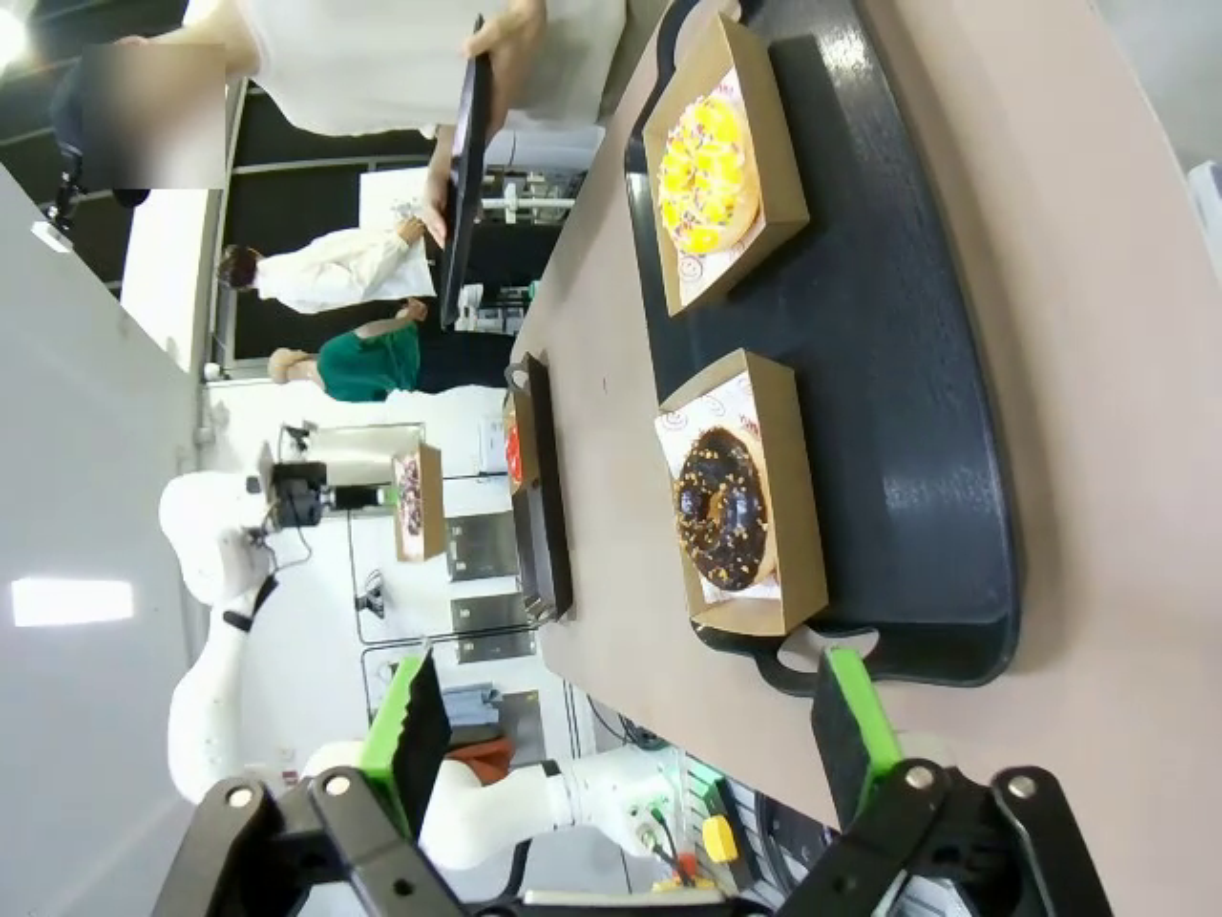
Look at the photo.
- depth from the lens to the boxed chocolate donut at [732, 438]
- Roughly 14 inches.
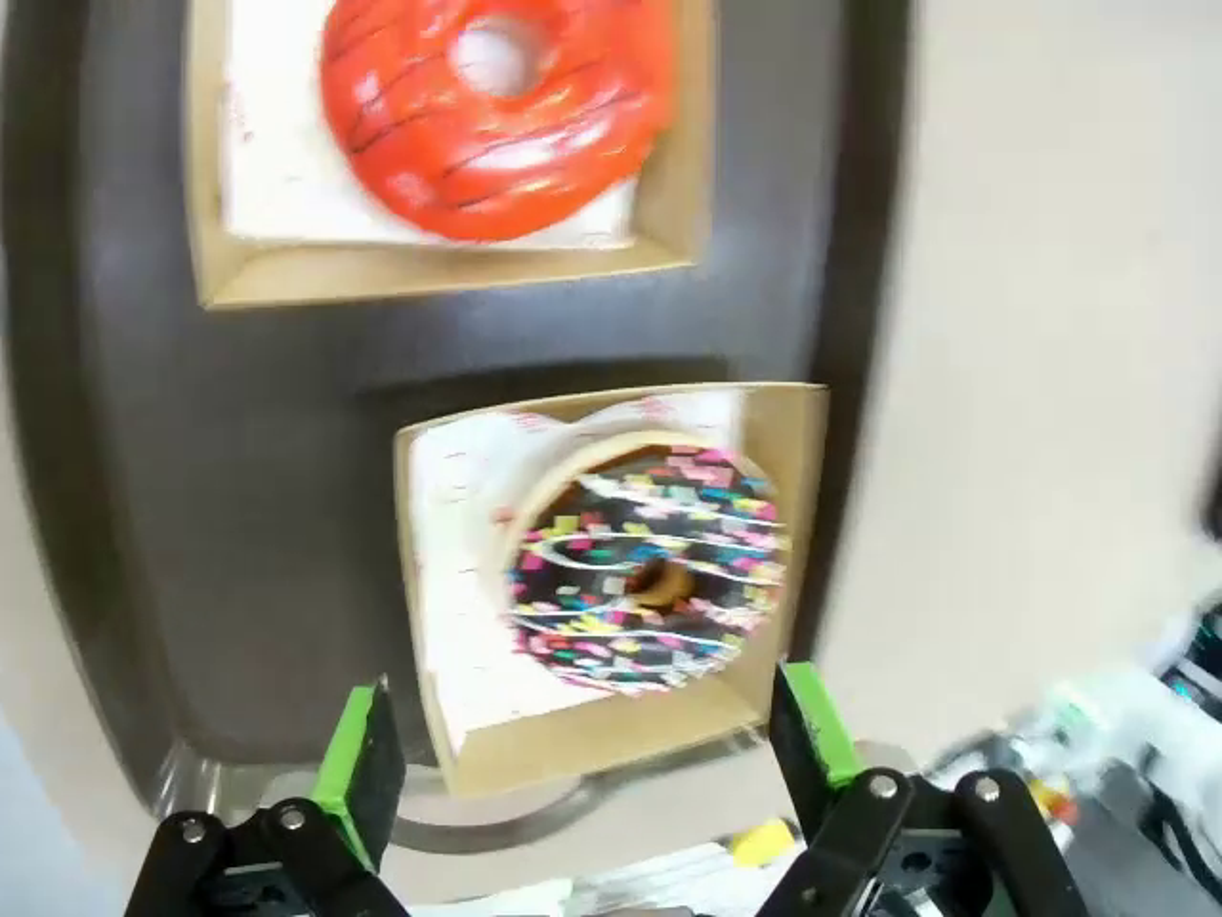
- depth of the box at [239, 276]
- Roughly 7 inches.
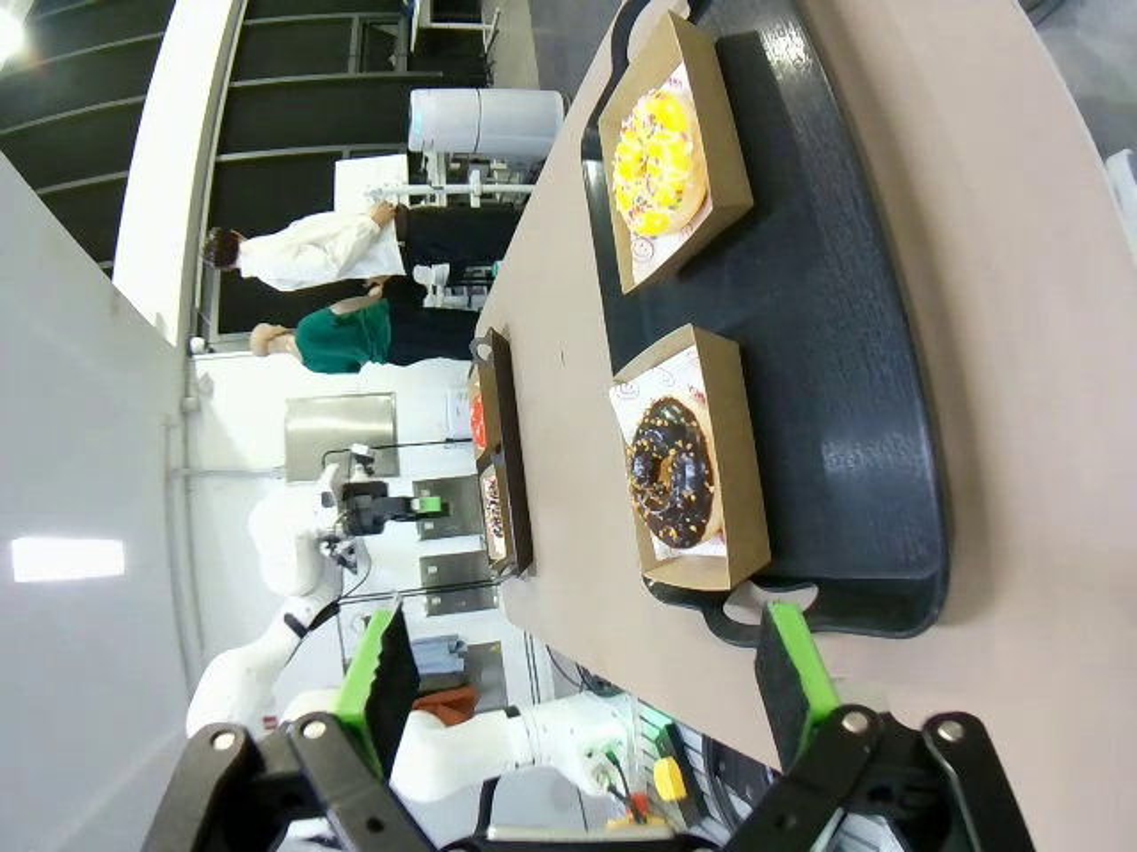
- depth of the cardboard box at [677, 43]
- Roughly 13 inches.
